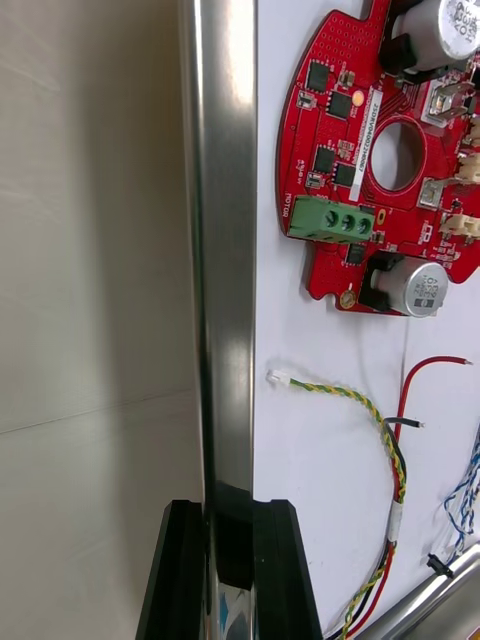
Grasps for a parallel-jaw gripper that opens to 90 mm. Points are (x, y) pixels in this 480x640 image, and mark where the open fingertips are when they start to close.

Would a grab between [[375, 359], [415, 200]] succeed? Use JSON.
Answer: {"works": true}

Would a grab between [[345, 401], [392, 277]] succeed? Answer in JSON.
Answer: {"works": false, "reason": "finger_hits_object"}

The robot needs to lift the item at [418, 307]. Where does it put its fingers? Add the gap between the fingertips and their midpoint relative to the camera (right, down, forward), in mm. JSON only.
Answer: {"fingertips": [[376, 337], [422, 230]], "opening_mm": 50, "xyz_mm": [73, -15, 172]}

